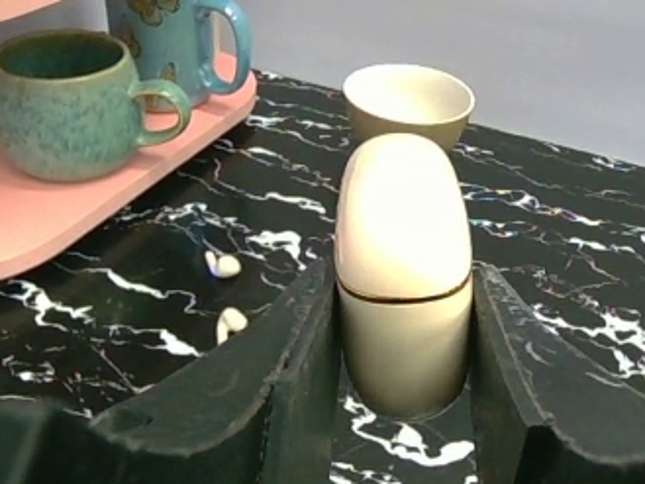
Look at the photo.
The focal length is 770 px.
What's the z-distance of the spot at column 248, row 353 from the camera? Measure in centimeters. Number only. 10.0
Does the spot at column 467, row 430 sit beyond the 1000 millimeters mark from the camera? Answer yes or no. No
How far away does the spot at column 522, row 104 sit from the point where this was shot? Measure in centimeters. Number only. 79.2
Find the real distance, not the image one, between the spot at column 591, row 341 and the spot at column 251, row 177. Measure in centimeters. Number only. 30.6
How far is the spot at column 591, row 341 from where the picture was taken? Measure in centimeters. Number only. 51.0
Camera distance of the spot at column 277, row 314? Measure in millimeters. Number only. 118
